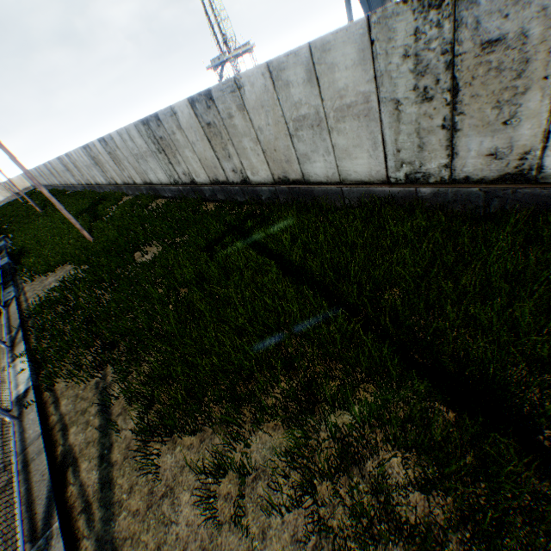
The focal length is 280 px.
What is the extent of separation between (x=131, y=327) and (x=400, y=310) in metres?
6.01

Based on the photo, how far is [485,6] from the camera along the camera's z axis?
3604 mm

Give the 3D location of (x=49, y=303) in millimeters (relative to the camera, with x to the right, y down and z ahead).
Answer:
(-7876, 975, 9602)

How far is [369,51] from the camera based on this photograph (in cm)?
473

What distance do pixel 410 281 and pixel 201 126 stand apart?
26.9 ft

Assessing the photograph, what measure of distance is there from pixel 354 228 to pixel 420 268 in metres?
1.76

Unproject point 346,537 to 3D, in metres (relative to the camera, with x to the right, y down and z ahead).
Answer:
(0.74, 2.72, 2.86)

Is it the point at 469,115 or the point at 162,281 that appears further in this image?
the point at 162,281

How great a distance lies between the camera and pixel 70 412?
227 inches

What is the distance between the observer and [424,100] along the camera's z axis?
15.4 ft

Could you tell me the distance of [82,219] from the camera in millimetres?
17266

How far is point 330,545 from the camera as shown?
2898 millimetres

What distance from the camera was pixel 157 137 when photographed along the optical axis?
11414mm

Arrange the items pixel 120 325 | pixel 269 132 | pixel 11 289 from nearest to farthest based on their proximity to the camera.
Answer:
pixel 120 325 < pixel 269 132 < pixel 11 289

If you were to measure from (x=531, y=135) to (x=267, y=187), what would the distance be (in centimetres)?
639

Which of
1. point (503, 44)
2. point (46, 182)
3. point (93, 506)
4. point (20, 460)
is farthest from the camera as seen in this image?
point (46, 182)

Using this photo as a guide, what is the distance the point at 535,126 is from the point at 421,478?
5.02 metres

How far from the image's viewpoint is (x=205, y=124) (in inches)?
350

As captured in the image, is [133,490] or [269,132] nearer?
[133,490]

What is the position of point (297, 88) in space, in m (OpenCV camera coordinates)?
(0.48, -4.10, 6.04)

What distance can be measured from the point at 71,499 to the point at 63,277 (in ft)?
30.3

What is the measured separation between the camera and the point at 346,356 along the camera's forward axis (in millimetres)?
4234

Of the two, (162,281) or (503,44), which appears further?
(162,281)
